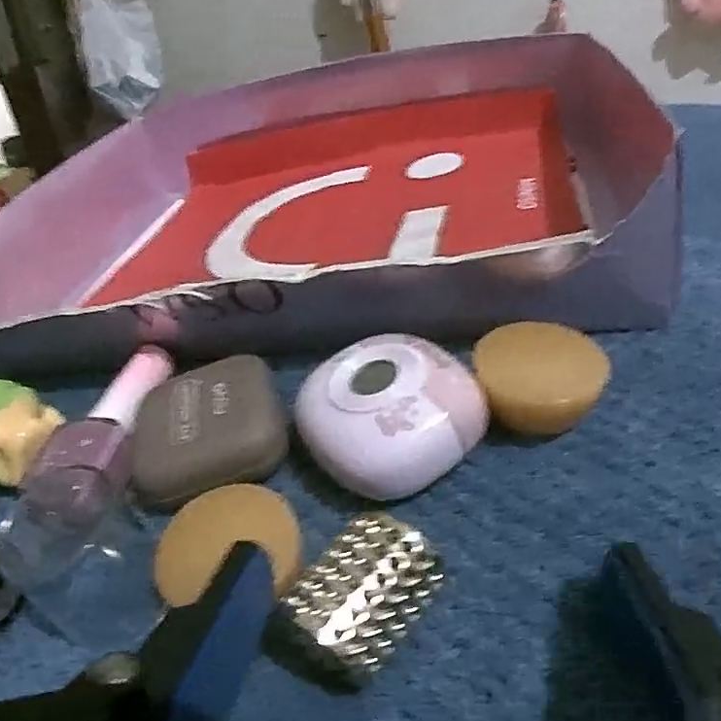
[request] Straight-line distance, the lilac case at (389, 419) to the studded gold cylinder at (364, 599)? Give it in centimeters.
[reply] approximately 5 centimetres
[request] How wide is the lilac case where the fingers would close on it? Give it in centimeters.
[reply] approximately 5 centimetres
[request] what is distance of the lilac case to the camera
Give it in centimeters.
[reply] approximately 14 centimetres
